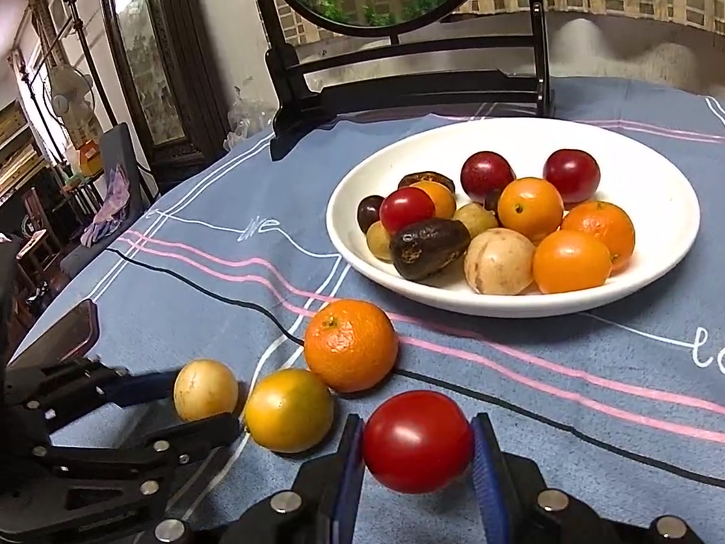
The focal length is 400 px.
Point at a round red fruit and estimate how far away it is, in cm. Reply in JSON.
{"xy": [417, 440], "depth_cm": 11.0}
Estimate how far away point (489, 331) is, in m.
0.205
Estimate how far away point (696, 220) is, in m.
0.187
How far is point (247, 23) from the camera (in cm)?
104.8
